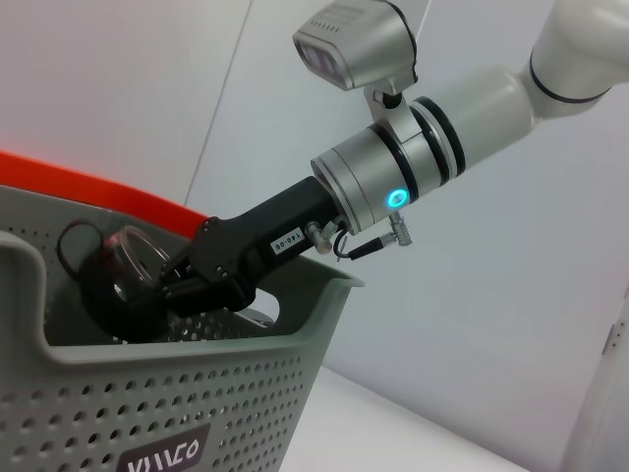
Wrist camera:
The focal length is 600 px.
Q: What's the depth to pixel column 138, row 110? [mm] Roughly is fine.
A: 512
Q: Does pixel column 411, row 410 appear closer to the camera than the bin at column 148, row 394 in this picture? True or false?
A: false
Q: Assess if pixel column 348, row 129 is at a larger distance from the camera than pixel column 269, row 442. True or false?
A: true
Q: Could you estimate how far pixel column 41, row 92 is from the camera? [mm] Roughly is fine.
A: 439
Q: pixel column 323, row 417 vs pixel column 128, row 364, which is further away
A: pixel column 323, row 417
Q: Could you work out the distance between pixel column 411, row 410 and the bin at column 148, row 394? [mm] Roughly is fine.
A: 673
Q: Please give distance of pixel column 128, row 364 from pixel column 138, row 110. [mm] Roughly is fine.
A: 339
Q: Could you work out the distance between pixel column 41, row 92 and pixel column 348, row 129? [mm] Roughly is fine.
A: 460
